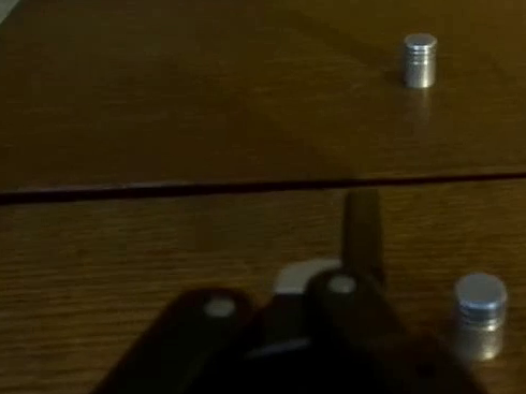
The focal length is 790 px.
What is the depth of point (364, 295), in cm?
12.1
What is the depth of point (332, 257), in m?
0.209
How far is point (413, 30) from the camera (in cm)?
32.3
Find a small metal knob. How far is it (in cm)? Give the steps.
Pixel: (419, 45)
Edges: (419, 33), (419, 88)
Size in the image = 88 - 33 = 55 px
Physical size ≈ 1.9 cm
Distance from the camera = focal length * physical size / size in the image = 790 * 1.9 / 55 = 27.3 cm
